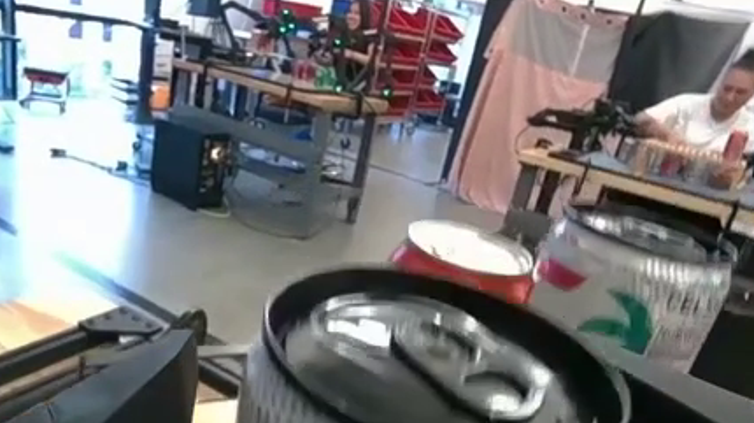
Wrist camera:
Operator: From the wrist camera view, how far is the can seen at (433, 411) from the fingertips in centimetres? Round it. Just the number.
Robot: 4
